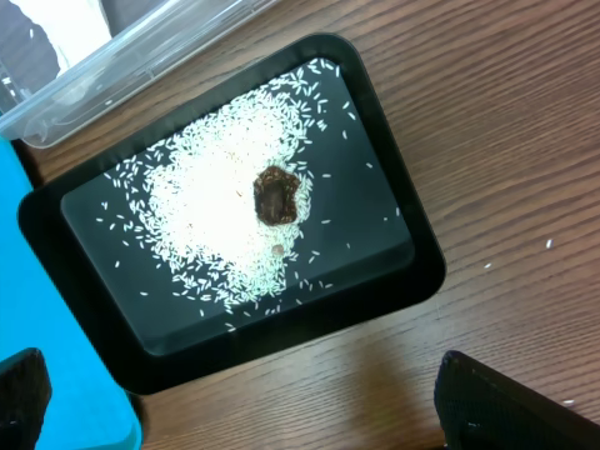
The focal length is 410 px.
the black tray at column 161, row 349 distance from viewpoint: 37 cm
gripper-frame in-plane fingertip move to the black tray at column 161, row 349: 7 cm to the left, 19 cm down
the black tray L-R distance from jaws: 7 cm to the left
